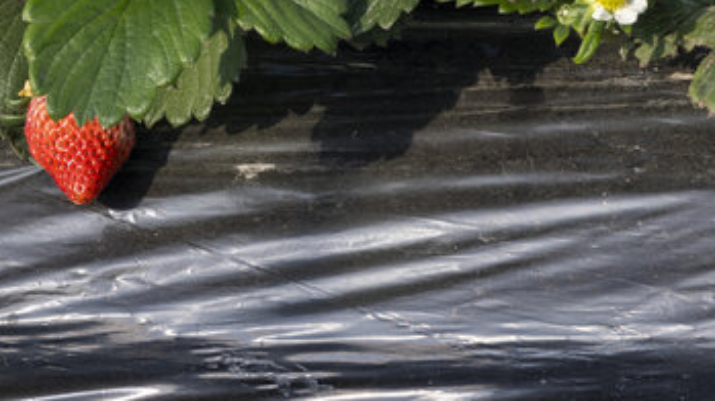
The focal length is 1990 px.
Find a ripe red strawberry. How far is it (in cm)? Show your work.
Pixel: (76, 150)
Edge pixels: (25, 127), (117, 168)
Apparent size = sqrt((117 - 25)^2 + (168 - 127)^2) = 101 px
Real size: about 3.3 cm
Distance = focal length * real size / apparent size = 1990 * 3.3 / 101 = 65.0 cm
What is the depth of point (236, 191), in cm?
66.4
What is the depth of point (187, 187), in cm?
66.7
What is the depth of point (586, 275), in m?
0.633
